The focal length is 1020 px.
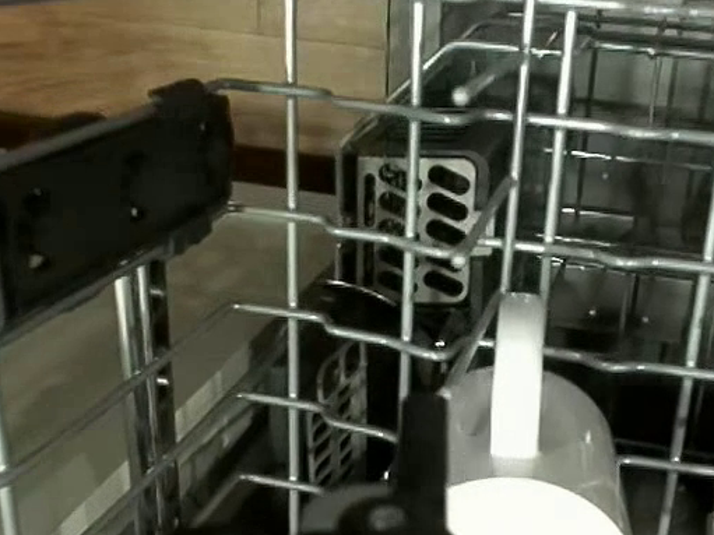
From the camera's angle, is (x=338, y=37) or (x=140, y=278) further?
(x=338, y=37)

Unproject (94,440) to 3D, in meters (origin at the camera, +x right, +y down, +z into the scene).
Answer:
(-0.135, 0.091, 0.545)

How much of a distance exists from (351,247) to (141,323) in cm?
23.2

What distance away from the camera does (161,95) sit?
1.158 feet

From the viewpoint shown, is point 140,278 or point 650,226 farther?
point 650,226

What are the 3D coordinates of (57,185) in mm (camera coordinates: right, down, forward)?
(-84, -23, 306)

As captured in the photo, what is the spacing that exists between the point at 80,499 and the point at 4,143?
2.308ft

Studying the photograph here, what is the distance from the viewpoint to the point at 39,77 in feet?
3.692

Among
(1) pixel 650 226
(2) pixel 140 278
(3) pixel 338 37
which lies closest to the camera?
(2) pixel 140 278

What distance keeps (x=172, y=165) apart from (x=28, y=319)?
87mm

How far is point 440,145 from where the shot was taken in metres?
0.595

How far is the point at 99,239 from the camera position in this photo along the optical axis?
0.330m

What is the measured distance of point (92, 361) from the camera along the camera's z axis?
2.081ft

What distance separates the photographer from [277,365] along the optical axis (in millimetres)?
656

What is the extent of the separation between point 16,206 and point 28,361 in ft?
1.207

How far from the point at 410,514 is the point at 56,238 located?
217mm

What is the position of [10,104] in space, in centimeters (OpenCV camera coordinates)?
(-36.0, -16.9, 114.7)

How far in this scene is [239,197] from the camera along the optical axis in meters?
0.920

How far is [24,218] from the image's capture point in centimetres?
29.2

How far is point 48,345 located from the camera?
0.654 metres

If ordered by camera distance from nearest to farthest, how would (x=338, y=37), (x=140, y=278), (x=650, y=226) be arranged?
1. (x=140, y=278)
2. (x=650, y=226)
3. (x=338, y=37)

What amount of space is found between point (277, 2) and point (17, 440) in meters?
0.589
